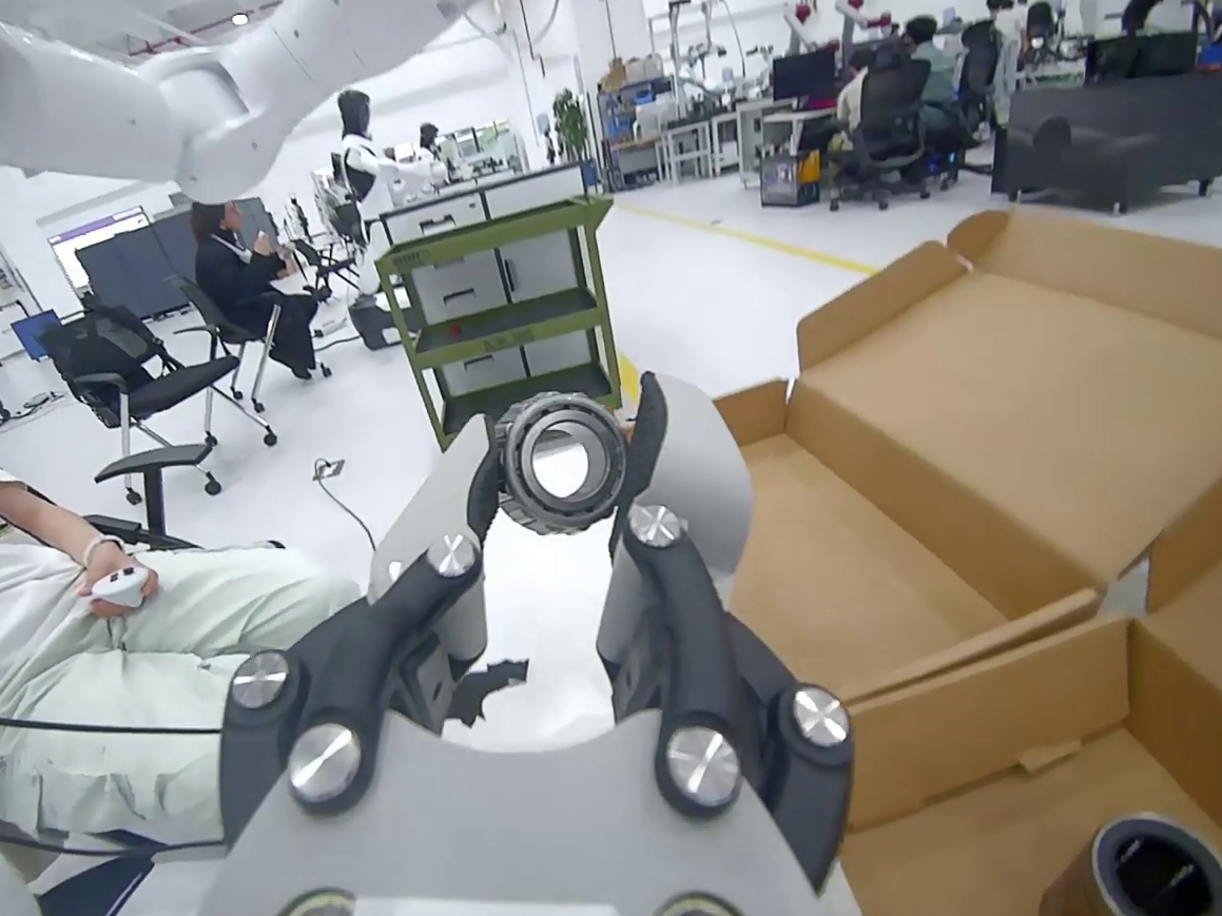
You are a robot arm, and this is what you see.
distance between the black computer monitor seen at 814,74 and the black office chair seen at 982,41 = 1040 mm
